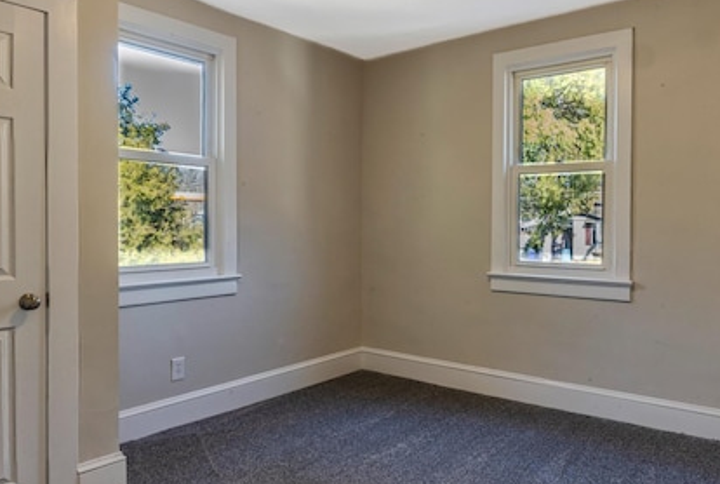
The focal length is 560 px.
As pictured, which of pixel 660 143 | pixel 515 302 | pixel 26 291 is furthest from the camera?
pixel 515 302

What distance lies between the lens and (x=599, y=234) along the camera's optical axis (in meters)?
3.39

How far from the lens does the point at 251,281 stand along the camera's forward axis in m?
3.72

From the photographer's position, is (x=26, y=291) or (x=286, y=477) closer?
(x=26, y=291)

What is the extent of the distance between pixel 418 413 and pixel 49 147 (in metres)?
2.45

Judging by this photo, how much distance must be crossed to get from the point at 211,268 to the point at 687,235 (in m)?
2.79

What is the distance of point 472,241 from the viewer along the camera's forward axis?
3929 mm

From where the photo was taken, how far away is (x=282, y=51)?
3.89 m

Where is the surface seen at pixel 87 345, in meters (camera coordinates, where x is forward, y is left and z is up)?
(2.40, 1.13, -0.43)

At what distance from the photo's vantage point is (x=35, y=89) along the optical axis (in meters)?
2.21

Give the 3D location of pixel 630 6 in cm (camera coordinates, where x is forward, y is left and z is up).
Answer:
(321, -157, 136)

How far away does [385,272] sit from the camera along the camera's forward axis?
4.41 meters

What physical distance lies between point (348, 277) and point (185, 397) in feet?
5.24

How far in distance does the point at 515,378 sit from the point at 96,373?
252 cm

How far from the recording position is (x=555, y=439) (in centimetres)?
301

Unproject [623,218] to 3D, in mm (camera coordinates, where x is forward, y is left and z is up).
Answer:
(3238, -1556, 136)

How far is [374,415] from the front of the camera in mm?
3463

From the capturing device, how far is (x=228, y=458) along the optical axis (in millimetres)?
2832

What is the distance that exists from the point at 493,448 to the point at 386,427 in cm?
64

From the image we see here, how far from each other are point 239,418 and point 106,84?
6.57 feet

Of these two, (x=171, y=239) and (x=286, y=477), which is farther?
(x=171, y=239)

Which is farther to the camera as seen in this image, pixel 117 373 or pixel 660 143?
pixel 660 143

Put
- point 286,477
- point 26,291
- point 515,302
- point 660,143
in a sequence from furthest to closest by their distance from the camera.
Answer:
point 515,302 > point 660,143 > point 286,477 > point 26,291
